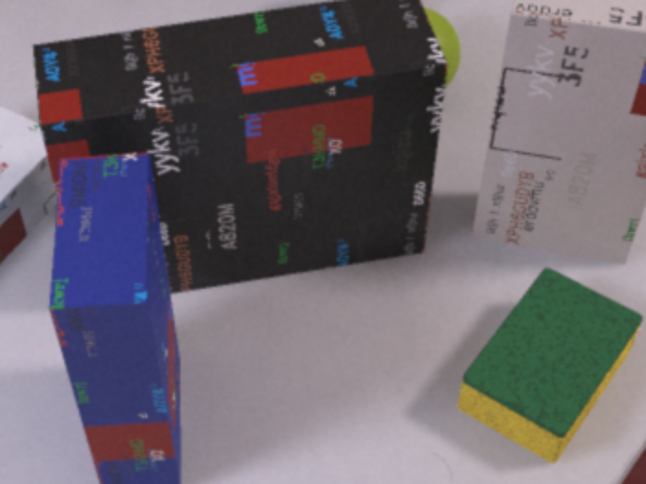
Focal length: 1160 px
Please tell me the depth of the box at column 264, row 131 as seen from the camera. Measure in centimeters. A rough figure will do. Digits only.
62
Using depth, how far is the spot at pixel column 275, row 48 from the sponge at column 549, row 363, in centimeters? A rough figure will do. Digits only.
23
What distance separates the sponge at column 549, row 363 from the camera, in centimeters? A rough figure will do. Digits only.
65
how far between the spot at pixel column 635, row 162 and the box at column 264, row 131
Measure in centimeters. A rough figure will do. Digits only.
21
